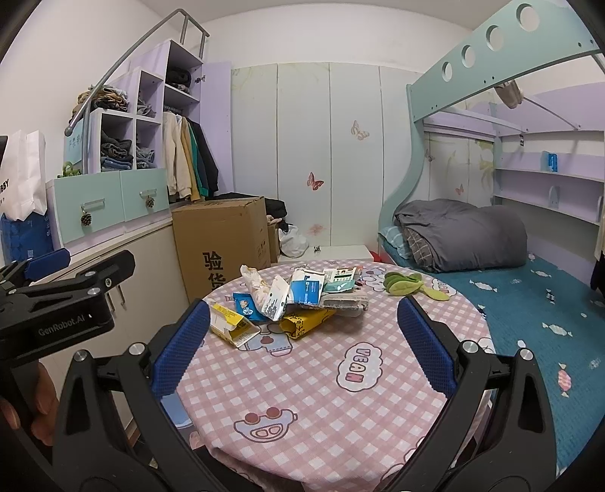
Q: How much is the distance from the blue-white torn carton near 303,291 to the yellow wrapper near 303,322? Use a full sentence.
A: A straight line from the blue-white torn carton near 303,291 to the yellow wrapper near 303,322 would be 4.6 cm long.
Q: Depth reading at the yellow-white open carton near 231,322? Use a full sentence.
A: The yellow-white open carton near 231,322 has a depth from the camera of 32.3 cm.
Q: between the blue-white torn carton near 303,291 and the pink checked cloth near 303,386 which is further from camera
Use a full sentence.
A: Comparing the pink checked cloth near 303,386 and the blue-white torn carton near 303,291, the more distant object is the blue-white torn carton.
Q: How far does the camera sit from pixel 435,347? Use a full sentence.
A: Pixel 435,347 has a depth from the camera of 7.0 cm.
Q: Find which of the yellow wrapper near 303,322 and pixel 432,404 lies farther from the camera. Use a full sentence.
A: As for the yellow wrapper near 303,322 and pixel 432,404, the farther away is the yellow wrapper near 303,322.
